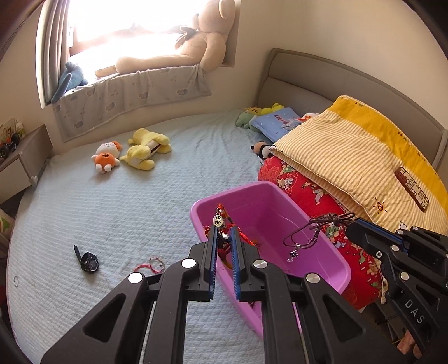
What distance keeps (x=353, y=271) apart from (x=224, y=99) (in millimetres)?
1384

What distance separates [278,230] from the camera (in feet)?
1.588

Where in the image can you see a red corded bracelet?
(222,224)

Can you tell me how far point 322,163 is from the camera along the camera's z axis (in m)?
0.410

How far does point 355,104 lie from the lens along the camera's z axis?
493 mm

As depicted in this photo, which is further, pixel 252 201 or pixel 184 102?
pixel 184 102

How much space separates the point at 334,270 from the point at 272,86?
4.439 ft

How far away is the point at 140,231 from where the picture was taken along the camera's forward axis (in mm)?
511

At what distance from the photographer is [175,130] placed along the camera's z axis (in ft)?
3.393

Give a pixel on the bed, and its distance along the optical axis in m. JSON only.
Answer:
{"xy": [126, 210], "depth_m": 0.566}

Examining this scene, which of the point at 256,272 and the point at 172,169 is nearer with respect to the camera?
the point at 256,272

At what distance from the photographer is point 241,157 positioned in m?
0.871

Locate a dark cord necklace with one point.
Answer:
(311, 232)

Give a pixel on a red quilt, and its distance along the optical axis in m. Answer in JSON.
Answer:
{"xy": [313, 196], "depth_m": 0.442}

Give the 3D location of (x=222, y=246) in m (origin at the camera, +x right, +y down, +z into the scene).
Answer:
(-0.001, 0.040, 0.113)

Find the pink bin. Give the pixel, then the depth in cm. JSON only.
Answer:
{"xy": [322, 252], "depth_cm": 35.1}

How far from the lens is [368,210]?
0.933 feet

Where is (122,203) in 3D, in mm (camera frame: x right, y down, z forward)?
(-398, 63, 584)

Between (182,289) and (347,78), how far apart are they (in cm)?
120.3

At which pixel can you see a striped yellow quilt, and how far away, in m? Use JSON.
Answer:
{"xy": [350, 156], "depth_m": 0.377}

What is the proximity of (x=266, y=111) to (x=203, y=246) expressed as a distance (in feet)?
3.795

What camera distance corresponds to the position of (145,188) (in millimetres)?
653

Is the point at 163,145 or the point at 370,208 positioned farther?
the point at 163,145
